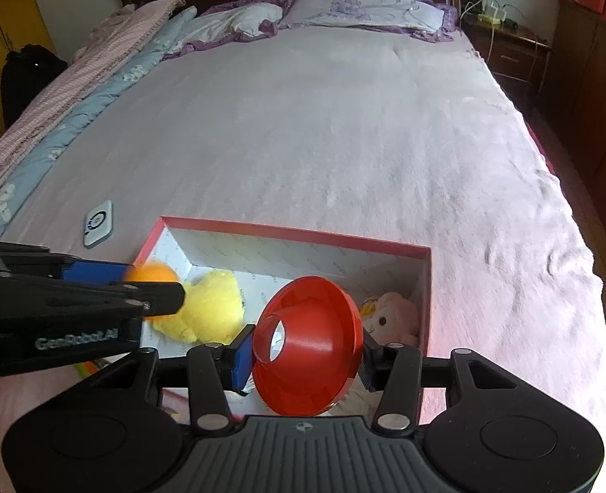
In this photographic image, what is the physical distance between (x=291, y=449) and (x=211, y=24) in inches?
60.57

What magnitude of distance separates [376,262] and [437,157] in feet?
0.959

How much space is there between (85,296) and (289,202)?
14.39 inches

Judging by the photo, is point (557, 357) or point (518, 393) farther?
point (557, 357)

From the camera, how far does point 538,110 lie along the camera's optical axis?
4.218 ft

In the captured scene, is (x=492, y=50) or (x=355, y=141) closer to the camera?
(x=355, y=141)

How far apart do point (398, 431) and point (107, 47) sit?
4.923 feet

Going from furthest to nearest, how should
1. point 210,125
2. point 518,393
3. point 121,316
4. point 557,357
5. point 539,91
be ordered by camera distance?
point 539,91
point 210,125
point 557,357
point 121,316
point 518,393

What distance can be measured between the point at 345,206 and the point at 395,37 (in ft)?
2.914

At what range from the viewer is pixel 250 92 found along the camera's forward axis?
0.677 metres

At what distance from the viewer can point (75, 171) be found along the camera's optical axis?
2.019 feet

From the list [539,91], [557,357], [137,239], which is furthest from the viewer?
[539,91]

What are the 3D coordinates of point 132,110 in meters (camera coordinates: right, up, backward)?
(-0.519, 0.419, -0.771)

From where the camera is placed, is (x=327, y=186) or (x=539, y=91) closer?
(x=327, y=186)

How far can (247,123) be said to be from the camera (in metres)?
0.585

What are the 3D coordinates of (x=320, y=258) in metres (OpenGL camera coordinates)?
(0.017, -0.012, -0.308)

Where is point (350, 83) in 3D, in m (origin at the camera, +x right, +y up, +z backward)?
(0.114, 0.391, -0.659)

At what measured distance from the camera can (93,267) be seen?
15.5 cm

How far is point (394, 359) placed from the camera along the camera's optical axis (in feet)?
0.311

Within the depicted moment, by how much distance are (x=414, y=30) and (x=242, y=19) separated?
698 mm

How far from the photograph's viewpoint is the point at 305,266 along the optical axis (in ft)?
1.074

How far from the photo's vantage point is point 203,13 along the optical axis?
120.8 cm

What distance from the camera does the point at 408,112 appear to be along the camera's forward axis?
0.561 meters
